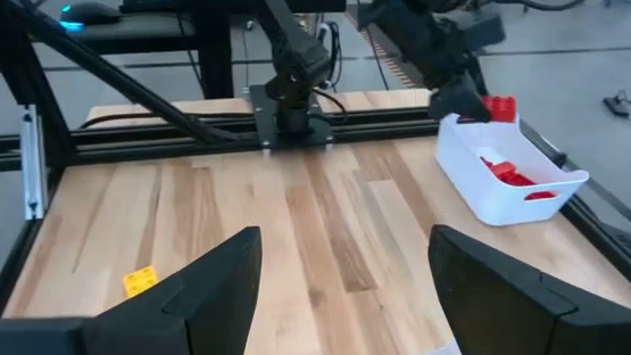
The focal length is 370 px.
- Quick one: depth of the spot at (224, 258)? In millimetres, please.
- Close to 81 millimetres.
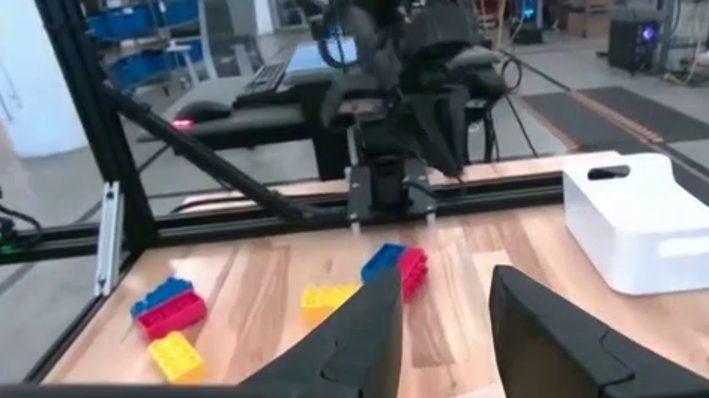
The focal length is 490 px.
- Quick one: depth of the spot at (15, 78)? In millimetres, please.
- Close to 3820 millimetres.
